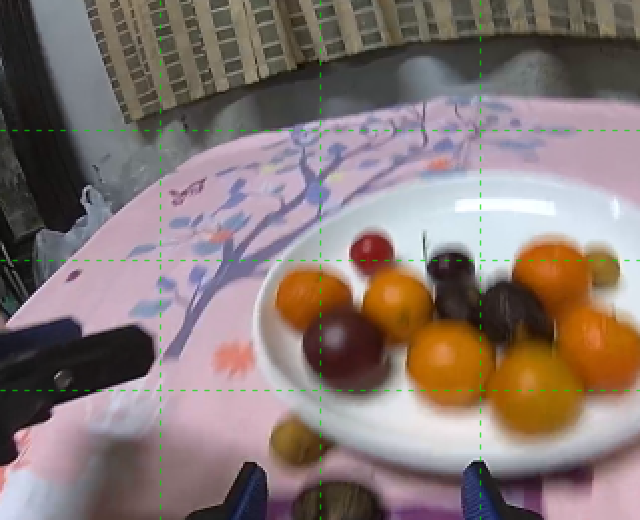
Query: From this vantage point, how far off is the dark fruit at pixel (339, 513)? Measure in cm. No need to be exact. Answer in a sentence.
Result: That's 14 centimetres.
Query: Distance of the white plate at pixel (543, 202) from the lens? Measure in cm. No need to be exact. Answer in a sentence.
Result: The depth is 29 centimetres.
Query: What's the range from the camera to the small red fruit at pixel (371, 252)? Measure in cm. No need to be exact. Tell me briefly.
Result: Estimated at 28 centimetres.
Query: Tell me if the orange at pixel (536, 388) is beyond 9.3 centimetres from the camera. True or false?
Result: True.
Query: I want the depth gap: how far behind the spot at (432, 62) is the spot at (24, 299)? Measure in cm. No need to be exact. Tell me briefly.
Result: Looks like 80 centimetres.
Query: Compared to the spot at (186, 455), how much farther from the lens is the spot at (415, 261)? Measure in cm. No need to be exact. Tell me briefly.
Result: 8 centimetres more distance.
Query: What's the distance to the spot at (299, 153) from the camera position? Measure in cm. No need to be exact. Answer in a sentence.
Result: I'd say 58 centimetres.
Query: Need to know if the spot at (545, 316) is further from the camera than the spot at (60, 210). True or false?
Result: False.
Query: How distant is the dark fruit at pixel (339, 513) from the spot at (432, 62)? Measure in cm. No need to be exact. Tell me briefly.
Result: Just about 104 centimetres.
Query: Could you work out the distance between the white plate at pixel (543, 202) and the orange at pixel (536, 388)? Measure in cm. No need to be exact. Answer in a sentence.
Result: My estimate is 19 centimetres.
